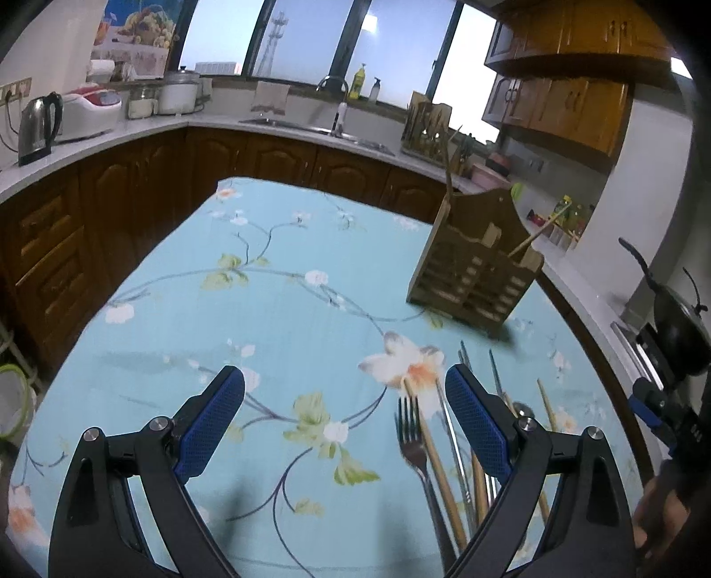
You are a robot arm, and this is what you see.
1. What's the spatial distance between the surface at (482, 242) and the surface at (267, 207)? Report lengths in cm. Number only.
36.5
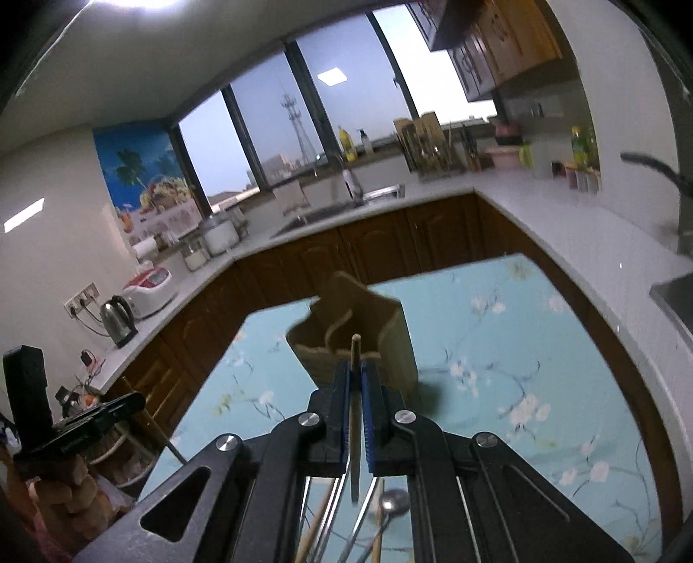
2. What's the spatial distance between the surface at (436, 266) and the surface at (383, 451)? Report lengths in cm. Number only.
135.5
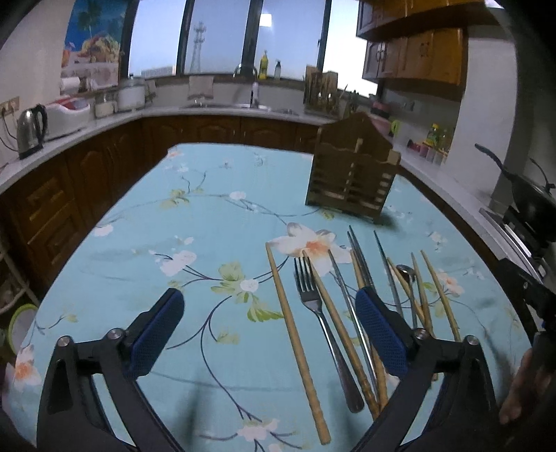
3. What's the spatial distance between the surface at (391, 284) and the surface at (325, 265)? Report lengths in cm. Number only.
9.6
